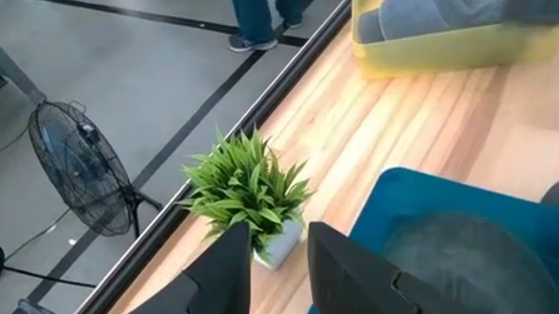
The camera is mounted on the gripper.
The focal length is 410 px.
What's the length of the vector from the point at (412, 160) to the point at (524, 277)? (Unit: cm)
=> Estimated: 21.8 cm.
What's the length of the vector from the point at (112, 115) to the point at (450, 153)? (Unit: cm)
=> Estimated: 217.0 cm.
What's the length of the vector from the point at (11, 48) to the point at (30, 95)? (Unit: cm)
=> Estimated: 106.6 cm.
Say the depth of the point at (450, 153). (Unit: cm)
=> I'd say 51.2 cm.
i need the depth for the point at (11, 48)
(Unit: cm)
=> Looks like 324.9 cm.
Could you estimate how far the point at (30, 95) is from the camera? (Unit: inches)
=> 100.3 in from the camera.
